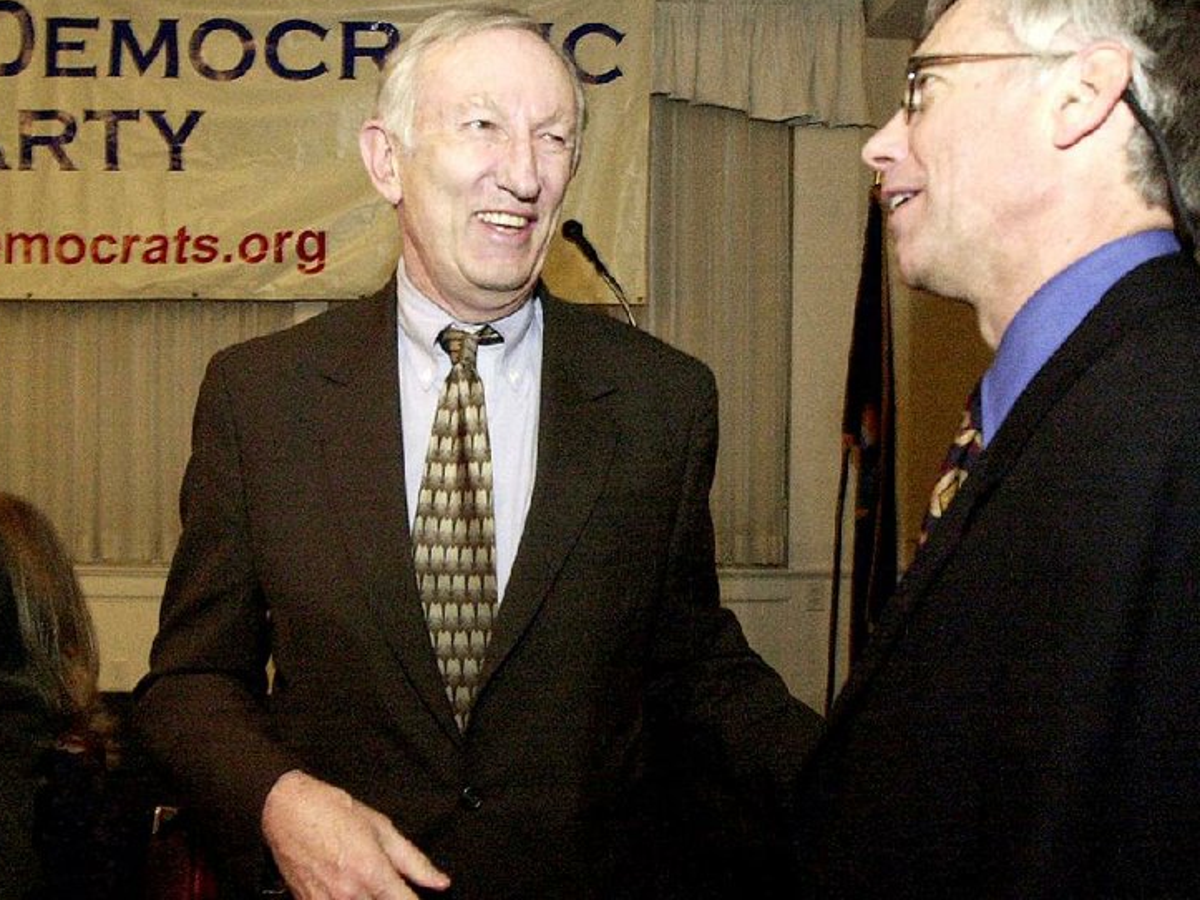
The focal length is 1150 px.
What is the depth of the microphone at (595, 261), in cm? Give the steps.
Edge pixels: (566, 220), (633, 326)
Actual span parallel to the image plane ≈ 28.3 cm
Apparent span = √((633 − 566)² + (326 − 220)²) = 125 px
Distance = focal length × actual span ÷ apparent span = 1150 × 28.3 ÷ 125 = 260.4 cm
